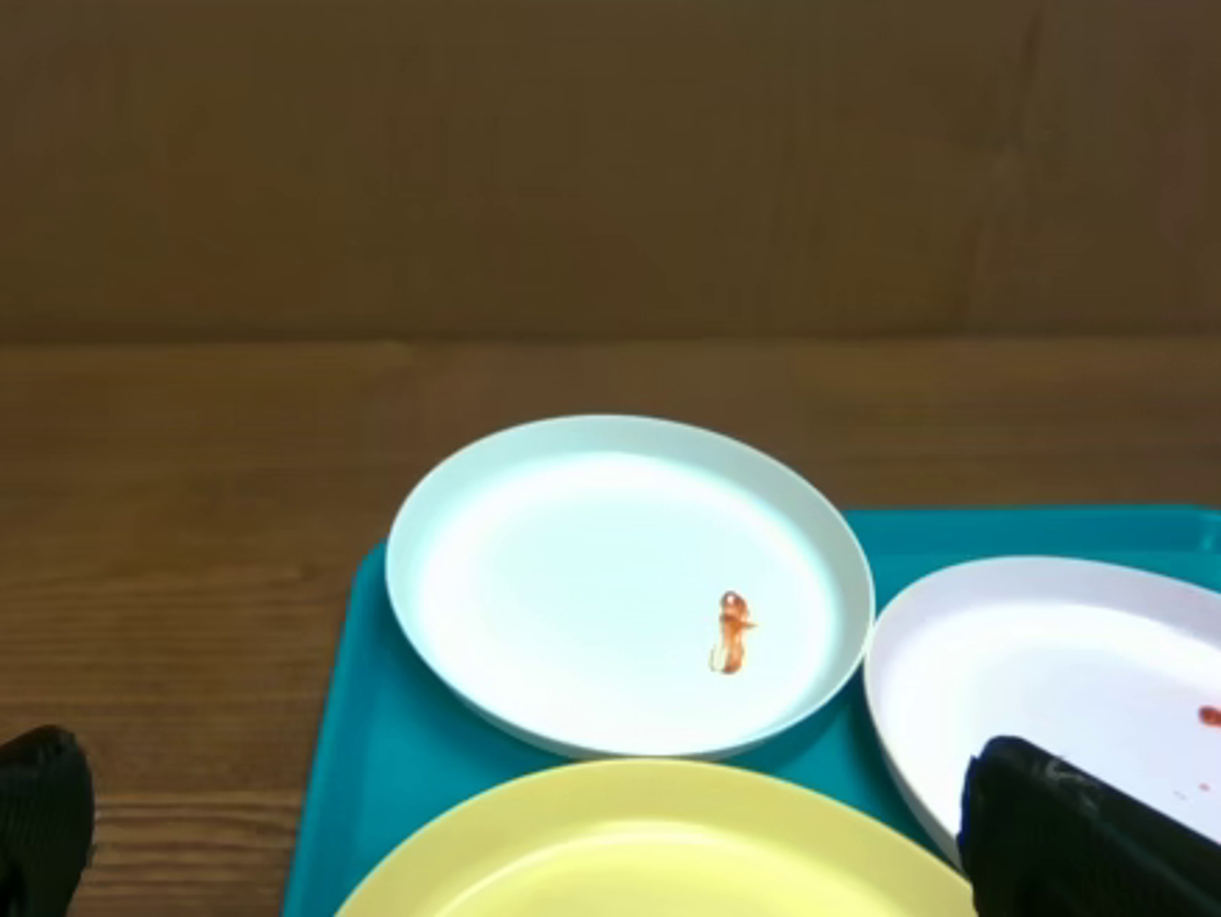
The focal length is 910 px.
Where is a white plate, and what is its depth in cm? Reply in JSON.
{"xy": [575, 539], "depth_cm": 39.0}
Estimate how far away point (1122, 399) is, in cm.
54.1
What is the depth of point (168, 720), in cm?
32.3
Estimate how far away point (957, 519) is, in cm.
40.4
